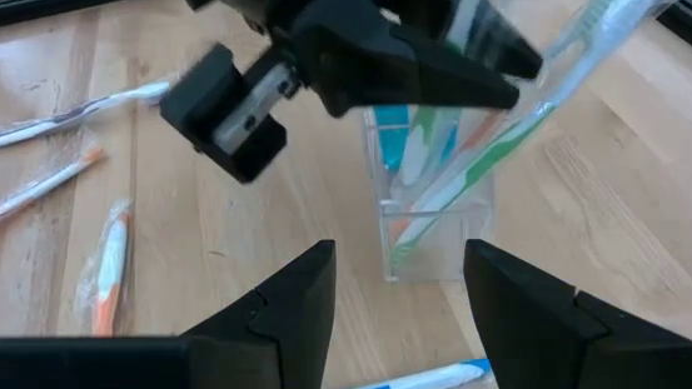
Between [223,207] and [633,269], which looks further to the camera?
[223,207]

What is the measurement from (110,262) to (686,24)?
0.50 metres

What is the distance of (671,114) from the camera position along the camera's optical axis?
0.30m

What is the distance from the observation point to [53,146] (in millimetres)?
351

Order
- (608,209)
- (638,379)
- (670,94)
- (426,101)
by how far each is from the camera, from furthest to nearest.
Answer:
(670,94) > (608,209) > (426,101) > (638,379)

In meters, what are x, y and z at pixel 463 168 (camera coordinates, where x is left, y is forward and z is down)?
(-0.057, 0.194, -0.013)

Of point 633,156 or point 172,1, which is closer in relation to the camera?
point 633,156

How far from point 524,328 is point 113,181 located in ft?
1.08

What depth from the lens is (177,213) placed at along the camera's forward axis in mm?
299

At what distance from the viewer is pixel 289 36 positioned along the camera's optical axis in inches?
5.85

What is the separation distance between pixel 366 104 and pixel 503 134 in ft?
0.21

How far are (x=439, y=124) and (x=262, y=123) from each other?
0.08 metres

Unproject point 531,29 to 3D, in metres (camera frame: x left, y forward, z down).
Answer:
(-0.179, 0.379, -0.159)

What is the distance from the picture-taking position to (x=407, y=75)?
15.0 cm

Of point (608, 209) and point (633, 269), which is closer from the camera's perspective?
point (633, 269)

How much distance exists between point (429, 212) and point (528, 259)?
87 mm

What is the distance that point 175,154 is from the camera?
332mm

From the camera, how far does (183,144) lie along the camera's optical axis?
1.108 ft

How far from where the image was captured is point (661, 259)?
0.24m

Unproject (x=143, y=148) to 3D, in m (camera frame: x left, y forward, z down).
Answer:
(0.168, 0.340, -0.038)

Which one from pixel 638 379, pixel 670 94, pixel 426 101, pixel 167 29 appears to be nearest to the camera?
pixel 638 379

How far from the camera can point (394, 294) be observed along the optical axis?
247mm

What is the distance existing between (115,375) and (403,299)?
0.725 feet
